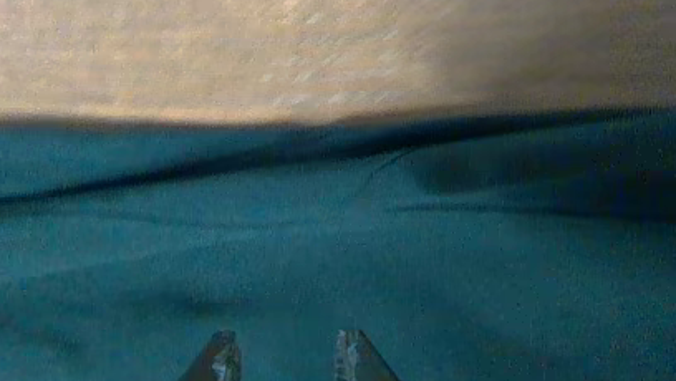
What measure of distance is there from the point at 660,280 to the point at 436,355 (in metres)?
0.073

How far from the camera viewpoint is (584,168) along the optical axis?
0.594 feet

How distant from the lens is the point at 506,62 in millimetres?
187

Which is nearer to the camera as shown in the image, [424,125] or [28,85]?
[424,125]

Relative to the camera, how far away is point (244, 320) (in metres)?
0.207

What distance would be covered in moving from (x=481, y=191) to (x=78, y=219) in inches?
6.54

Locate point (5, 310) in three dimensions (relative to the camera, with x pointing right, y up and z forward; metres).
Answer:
(-0.153, -0.055, 0.234)

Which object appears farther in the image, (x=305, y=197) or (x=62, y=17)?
(x=62, y=17)

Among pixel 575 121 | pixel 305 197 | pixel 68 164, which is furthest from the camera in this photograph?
pixel 68 164

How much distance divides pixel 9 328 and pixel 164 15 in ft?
0.520

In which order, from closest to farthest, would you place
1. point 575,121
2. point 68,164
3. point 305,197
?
point 575,121
point 305,197
point 68,164

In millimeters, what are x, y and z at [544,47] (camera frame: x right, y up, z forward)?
(68, 48, 185)

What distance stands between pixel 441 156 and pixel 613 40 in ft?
0.214

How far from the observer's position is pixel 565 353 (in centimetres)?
18.2

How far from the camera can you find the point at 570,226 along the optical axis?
182 millimetres

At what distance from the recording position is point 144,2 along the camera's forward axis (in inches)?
8.61

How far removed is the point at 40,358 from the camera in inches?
9.01

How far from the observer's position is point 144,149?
218mm

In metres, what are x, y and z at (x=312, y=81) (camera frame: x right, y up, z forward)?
(-0.010, 0.041, 0.202)

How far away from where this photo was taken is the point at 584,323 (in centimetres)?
18.1

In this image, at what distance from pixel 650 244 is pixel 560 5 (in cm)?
8.2

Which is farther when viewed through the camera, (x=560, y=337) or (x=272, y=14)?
(x=272, y=14)
